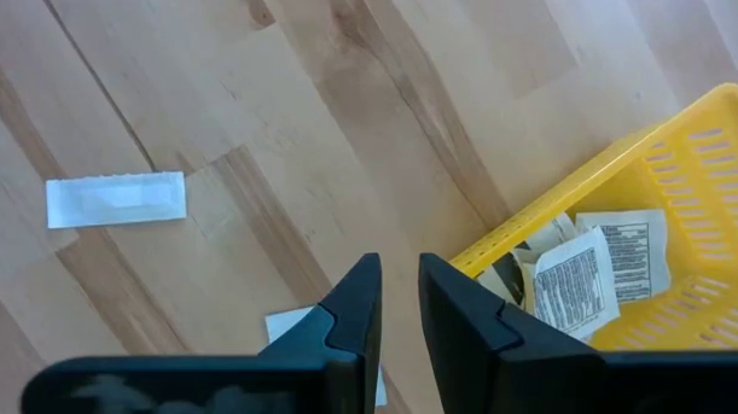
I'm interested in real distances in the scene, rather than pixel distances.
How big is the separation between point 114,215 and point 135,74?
0.07 metres

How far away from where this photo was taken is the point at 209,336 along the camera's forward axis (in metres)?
0.19

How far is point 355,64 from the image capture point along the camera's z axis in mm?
198

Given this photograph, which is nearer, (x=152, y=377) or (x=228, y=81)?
(x=152, y=377)

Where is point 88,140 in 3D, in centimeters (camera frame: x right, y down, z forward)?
(-13.0, -3.1, 18.2)

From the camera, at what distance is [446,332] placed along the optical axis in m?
0.08

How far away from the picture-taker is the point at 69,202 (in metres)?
0.18

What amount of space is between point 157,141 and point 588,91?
22.5cm

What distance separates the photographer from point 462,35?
205 millimetres

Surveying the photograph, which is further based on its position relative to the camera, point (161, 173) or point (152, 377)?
point (161, 173)

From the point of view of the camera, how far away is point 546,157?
0.21 meters

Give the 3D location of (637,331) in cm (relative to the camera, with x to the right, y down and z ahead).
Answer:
(14.4, 6.7, 20.8)

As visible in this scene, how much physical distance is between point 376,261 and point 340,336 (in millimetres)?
39

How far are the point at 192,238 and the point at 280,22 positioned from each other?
0.373ft

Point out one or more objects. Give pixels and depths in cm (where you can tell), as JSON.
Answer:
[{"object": "lone white strip", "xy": [115, 199], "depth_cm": 18.4}, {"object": "white packet", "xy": [289, 325]}, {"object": "yellow bin", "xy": [567, 191], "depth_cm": 16.0}]

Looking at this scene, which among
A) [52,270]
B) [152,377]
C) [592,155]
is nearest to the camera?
[152,377]

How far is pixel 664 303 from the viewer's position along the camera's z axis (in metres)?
0.21

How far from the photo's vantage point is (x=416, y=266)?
0.666 feet
